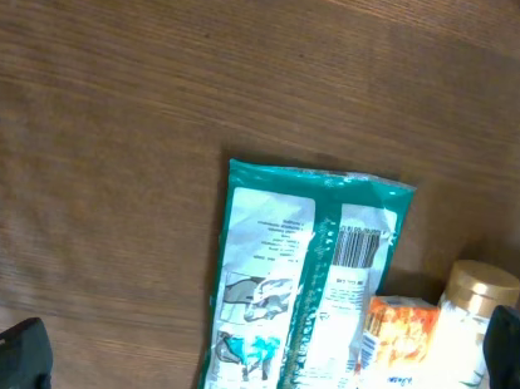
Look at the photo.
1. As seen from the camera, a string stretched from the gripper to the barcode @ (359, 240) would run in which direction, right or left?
right
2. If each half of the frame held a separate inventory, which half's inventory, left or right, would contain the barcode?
right
